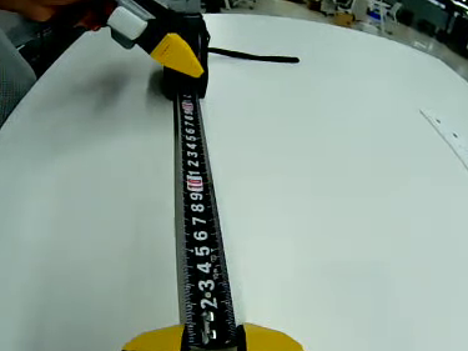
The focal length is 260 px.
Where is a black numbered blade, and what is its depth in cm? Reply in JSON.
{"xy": [209, 315], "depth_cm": 11.5}
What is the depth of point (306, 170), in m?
0.204
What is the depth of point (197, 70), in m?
0.220
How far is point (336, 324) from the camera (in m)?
0.130
